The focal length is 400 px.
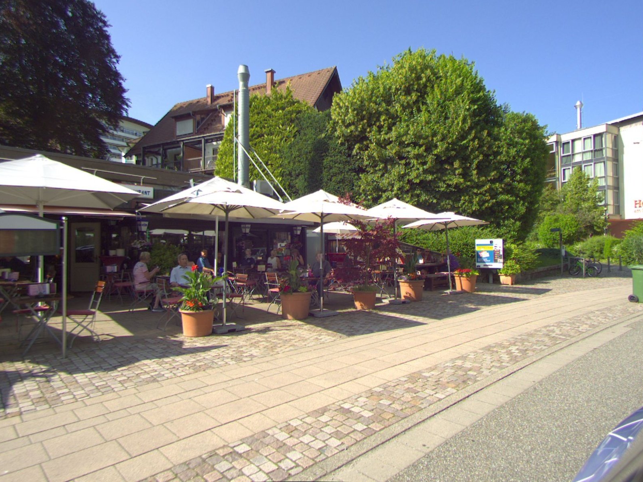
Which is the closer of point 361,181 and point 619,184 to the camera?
point 361,181

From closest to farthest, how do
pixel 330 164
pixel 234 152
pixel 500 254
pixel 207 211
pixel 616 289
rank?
pixel 207 211, pixel 616 289, pixel 500 254, pixel 330 164, pixel 234 152

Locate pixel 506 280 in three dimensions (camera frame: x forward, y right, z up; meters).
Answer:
(14.67, 6.61, -1.37)

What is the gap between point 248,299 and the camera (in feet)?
34.6

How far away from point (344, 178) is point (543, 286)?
30.5ft

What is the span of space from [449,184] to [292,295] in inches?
479

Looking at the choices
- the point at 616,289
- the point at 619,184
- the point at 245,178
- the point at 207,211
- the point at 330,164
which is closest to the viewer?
the point at 207,211

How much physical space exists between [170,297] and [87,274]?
6.66 metres

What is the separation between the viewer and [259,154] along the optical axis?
20839 millimetres

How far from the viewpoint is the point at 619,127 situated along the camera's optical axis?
43.5 metres

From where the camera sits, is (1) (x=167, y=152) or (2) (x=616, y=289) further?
(1) (x=167, y=152)

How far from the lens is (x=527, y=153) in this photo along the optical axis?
1689 centimetres

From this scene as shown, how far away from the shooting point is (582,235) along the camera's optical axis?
109ft

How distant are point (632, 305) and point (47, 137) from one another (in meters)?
34.8

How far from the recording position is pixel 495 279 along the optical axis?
15155mm

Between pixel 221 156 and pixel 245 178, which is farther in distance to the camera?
pixel 221 156

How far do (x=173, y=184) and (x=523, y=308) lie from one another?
12.9m

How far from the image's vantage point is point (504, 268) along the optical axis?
14617mm

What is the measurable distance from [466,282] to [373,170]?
25.6ft

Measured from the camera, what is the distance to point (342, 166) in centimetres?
1891

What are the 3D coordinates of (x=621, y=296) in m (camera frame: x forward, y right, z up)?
(11.33, 8.16, -1.45)

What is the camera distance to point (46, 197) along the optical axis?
8228mm

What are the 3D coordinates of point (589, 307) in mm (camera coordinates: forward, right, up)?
(9147, 5911, -1405)
